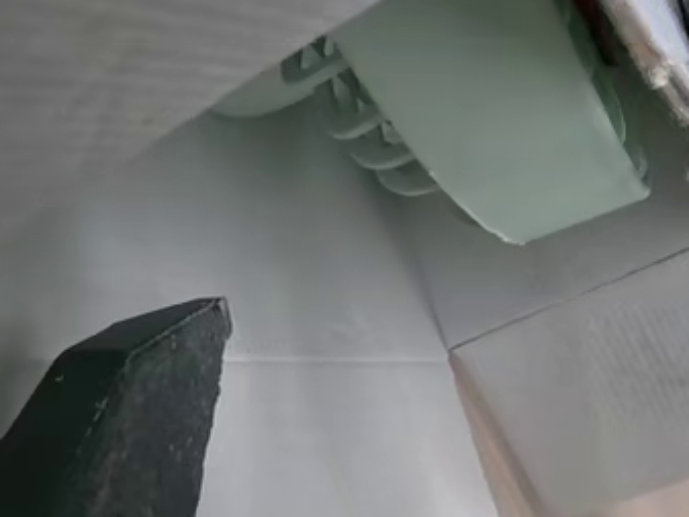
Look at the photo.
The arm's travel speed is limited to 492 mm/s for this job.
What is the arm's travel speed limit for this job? 492 mm/s
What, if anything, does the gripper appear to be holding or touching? The visible dark finger does not appear to be holding or touching anything.
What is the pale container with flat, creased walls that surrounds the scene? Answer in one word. Box
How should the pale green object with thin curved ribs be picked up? Grip it gently by its solid flat-faced part rather than by the thin curved ribs.
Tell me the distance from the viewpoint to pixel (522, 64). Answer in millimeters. Pixel (522, 64) is at a depth of 99 millimetres.
